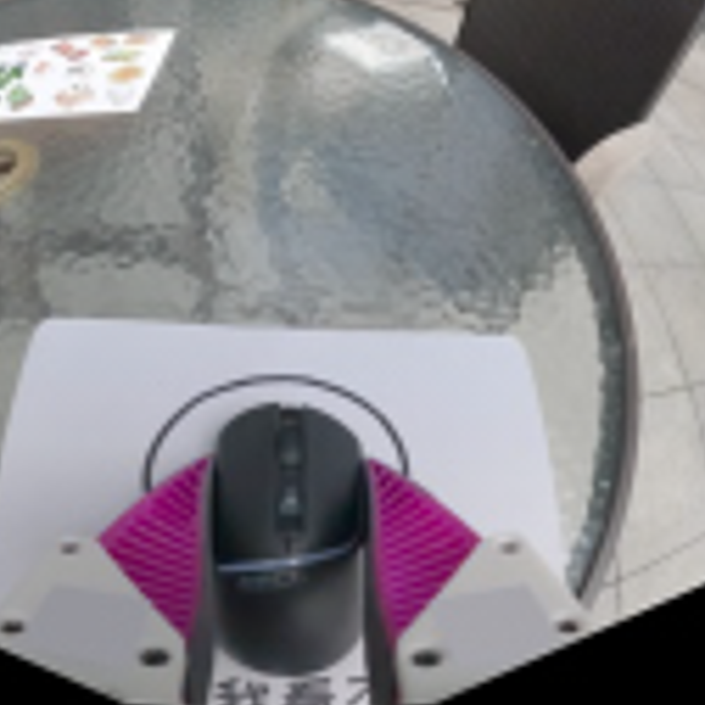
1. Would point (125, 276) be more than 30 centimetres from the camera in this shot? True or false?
False
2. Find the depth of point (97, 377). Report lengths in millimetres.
219 millimetres
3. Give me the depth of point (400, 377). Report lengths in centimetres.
24.7 centimetres
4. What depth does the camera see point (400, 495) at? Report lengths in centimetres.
13.8 centimetres
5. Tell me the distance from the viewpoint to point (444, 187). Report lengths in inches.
12.8 inches
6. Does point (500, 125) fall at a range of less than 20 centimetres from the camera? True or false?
False
